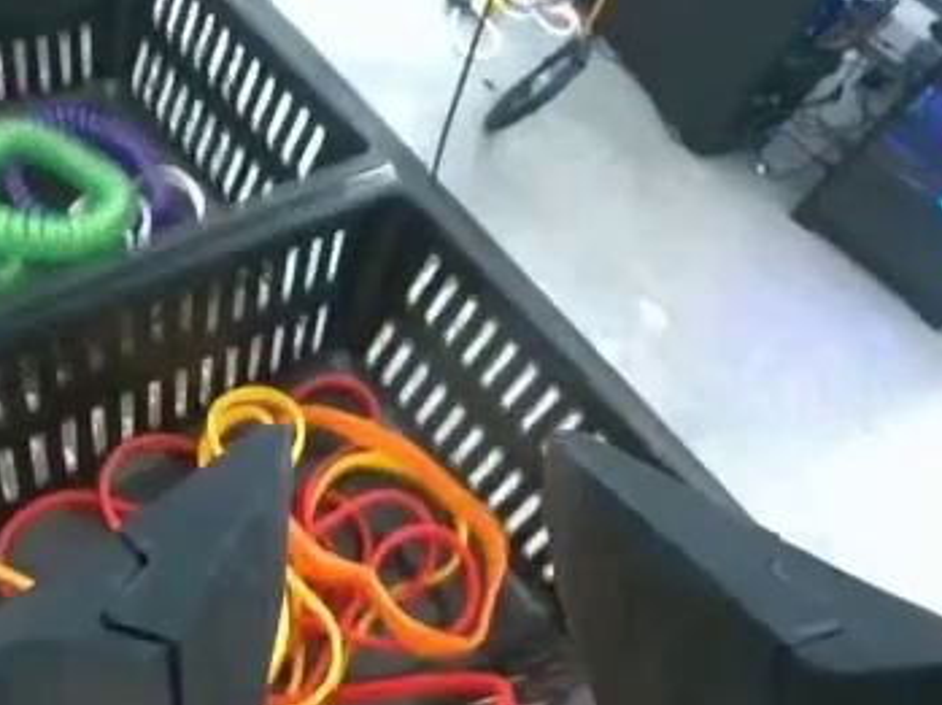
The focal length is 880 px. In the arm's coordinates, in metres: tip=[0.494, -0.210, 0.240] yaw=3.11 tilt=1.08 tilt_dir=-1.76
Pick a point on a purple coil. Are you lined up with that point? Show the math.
Purple coil: pixel (93, 125)
Spot straight below the gripper: (283, 683)
Gap right in the picture ≈ -0.066 m
Gap up in the picture ≈ 0.147 m
Picture right, in the arm's axes = (cos(yaw), sin(yaw)) = (cos(3.11), sin(3.11)) = (-1.000, 0.032)
Picture up, in the arm's axes = (-sin(yaw), cos(yaw)) = (-0.032, -1.000)
Move = gap right × picture right + gap up × picture up = -0.066 × (-1.000, 0.032) + 0.147 × (-0.032, -1.000) = (0.061, -0.149) m
New position = tip + move = (0.494, -0.210) + (0.061, -0.149) = (0.555, -0.359) m
Length of the move = √(0.061² + (-0.149)²) = 0.161 m
Lined up (within 0.02 m)? 0.161 ≥ 0.02, so no
